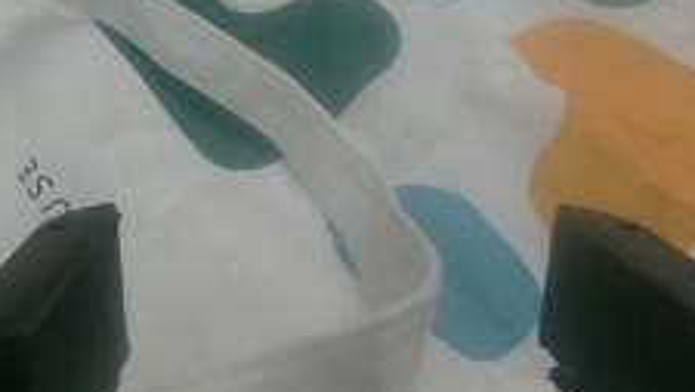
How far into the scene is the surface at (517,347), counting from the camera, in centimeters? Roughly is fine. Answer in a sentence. Along the camera's viewing axis, the surface at (517,347) is 20 centimeters out.
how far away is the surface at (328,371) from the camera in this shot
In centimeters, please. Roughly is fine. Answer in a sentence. The z-distance from the camera to the surface at (328,371) is 13 centimeters.
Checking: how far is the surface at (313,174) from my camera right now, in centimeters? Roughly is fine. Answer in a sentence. The surface at (313,174) is at a depth of 23 centimeters.
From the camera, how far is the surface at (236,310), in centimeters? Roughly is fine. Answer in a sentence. The camera sees the surface at (236,310) at a depth of 19 centimeters.
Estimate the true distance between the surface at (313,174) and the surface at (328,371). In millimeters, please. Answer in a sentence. Measured in 3D, the distance from the surface at (313,174) to the surface at (328,371) is 107 millimeters.
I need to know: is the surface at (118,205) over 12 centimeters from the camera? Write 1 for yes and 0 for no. 1
